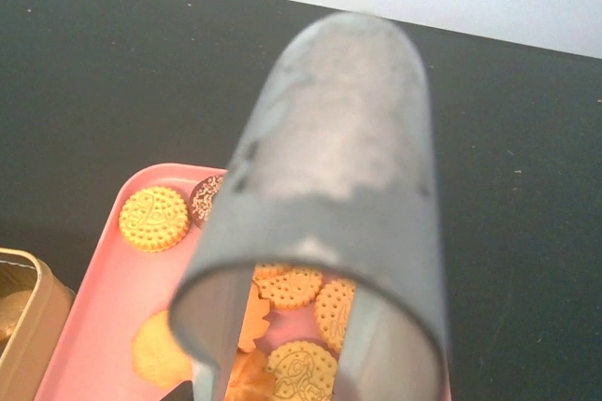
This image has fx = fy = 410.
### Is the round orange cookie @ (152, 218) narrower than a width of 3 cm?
no

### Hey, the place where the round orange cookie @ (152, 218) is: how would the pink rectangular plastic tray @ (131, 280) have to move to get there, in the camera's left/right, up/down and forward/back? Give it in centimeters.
right by 1.0 cm, then up by 3.9 cm, then forward by 1.7 cm

